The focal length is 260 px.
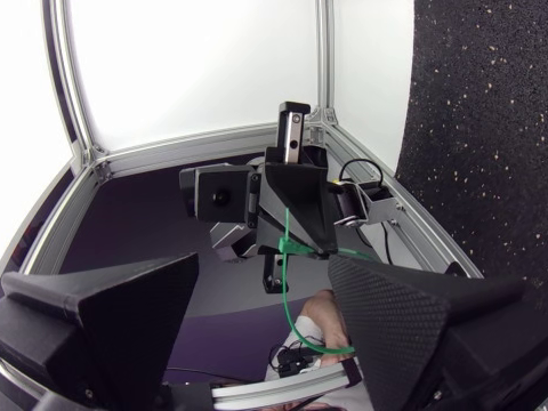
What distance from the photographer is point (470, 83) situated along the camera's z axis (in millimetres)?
244

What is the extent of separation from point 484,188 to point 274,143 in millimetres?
608

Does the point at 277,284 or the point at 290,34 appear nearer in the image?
the point at 277,284

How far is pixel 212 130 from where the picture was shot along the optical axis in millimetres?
755

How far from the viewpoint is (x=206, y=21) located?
0.551m

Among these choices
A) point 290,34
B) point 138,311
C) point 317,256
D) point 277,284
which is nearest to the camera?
point 138,311

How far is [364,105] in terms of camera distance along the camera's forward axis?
0.570 m

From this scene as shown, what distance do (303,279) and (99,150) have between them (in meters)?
1.184

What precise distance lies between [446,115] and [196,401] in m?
0.495

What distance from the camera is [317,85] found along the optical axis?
72.9 centimetres

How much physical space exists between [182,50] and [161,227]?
1.243 meters

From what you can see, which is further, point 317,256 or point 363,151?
point 363,151

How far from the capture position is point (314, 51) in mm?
668

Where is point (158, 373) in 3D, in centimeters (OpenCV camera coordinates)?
(-3.9, 5.8, 6.9)

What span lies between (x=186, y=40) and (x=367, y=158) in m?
0.565

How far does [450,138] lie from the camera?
316 millimetres

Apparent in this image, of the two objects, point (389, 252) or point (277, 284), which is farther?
point (389, 252)

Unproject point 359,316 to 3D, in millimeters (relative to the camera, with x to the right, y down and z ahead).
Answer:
(31, 41, 85)

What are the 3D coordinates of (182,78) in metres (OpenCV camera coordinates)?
(-0.258, -0.357, 0.636)

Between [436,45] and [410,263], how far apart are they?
42.1 cm

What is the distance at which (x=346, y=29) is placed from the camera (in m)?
0.535

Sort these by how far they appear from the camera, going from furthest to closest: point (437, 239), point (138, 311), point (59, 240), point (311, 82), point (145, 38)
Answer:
point (311, 82), point (145, 38), point (59, 240), point (437, 239), point (138, 311)

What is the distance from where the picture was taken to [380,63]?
454mm
